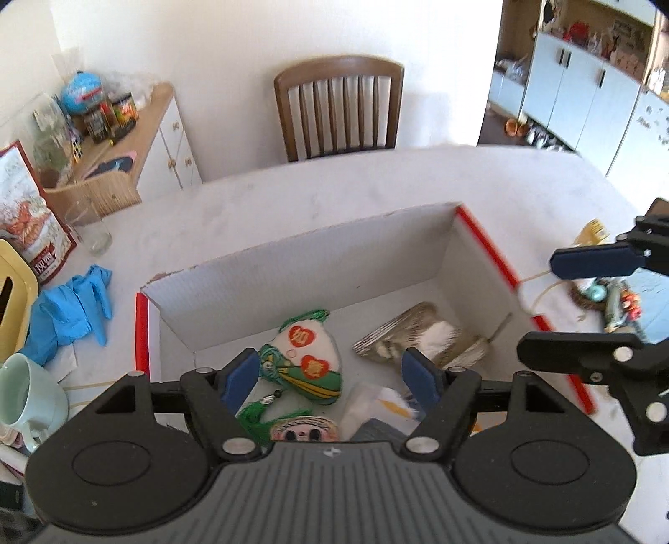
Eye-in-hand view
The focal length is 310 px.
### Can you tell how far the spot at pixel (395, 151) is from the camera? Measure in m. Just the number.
0.502

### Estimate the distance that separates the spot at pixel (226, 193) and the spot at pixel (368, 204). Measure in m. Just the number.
0.216

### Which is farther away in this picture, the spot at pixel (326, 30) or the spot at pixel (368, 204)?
spot at pixel (326, 30)

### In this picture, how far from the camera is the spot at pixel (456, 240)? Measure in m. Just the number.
0.273

